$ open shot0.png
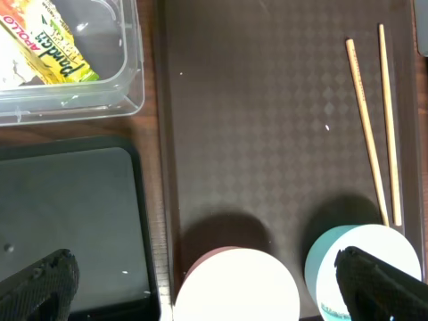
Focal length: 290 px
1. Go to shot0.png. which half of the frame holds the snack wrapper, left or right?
left
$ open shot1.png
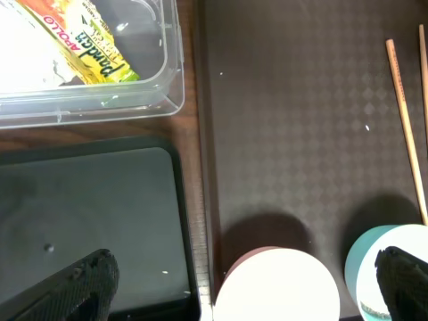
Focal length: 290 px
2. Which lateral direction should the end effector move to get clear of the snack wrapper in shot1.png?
right
